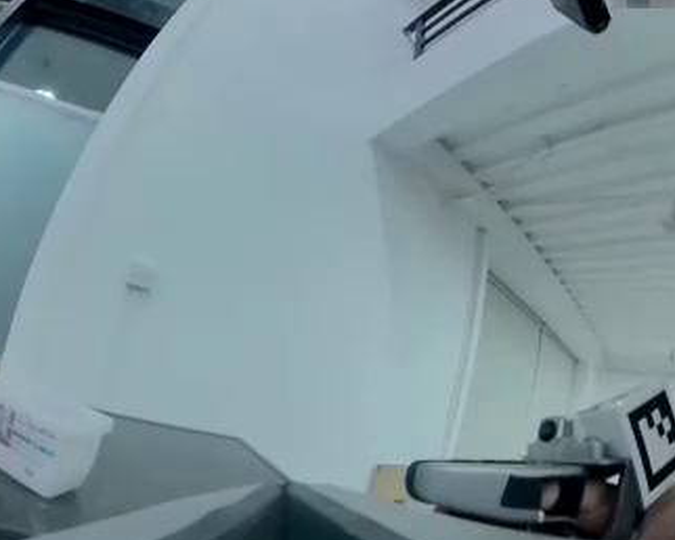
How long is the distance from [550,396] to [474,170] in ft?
9.96

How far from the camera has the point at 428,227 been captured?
198.8 cm

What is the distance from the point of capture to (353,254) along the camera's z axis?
156.9 centimetres

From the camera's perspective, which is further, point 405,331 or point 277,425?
point 405,331

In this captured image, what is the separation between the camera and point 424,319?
6.051 ft

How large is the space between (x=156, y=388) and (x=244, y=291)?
0.50 m

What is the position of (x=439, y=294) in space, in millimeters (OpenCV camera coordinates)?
(629, 138, 1964)

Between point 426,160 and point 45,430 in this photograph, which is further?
point 426,160

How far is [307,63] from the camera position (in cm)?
160.2

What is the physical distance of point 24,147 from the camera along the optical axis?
1028 millimetres

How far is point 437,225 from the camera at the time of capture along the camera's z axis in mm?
2053

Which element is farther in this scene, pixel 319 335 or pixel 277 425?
pixel 319 335

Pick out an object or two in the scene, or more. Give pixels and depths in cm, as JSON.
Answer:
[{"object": "white plastic tub", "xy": [40, 436], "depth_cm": 19.9}]

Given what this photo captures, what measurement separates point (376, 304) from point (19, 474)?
1.53 metres

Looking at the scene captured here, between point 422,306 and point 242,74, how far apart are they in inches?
59.98

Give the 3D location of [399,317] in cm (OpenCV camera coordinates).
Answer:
(33.7, 24.8, 171.1)

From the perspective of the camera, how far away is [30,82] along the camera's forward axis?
111.3 centimetres

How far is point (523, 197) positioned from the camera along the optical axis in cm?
227.2
